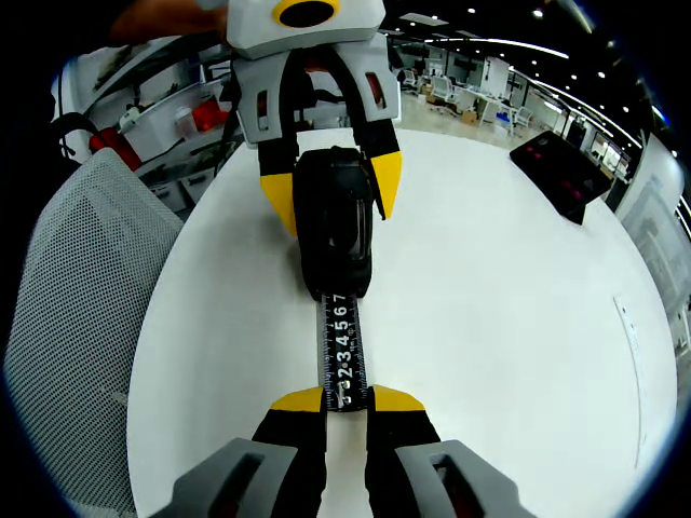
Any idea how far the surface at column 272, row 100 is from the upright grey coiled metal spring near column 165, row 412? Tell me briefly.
This photo doesn't show any upright grey coiled metal spring.
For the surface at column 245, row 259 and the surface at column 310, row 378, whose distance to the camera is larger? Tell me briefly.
The surface at column 245, row 259 is farther.
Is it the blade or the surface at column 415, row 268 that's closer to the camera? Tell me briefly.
The blade is closer.
